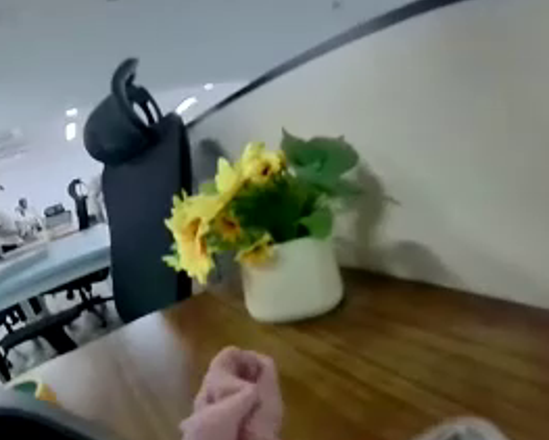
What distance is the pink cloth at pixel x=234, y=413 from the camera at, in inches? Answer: 3.5 inches or so.
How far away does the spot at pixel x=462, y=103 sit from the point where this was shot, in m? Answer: Its depth is about 0.254 meters.
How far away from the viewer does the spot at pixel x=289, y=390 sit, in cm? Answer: Close to 20.0 centimeters.
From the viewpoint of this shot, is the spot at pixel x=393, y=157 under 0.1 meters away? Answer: no
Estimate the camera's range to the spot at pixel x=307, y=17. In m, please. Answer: It's 4.320 meters away.
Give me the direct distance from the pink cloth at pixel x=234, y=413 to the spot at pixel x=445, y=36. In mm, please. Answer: Roughly 317 millimeters.
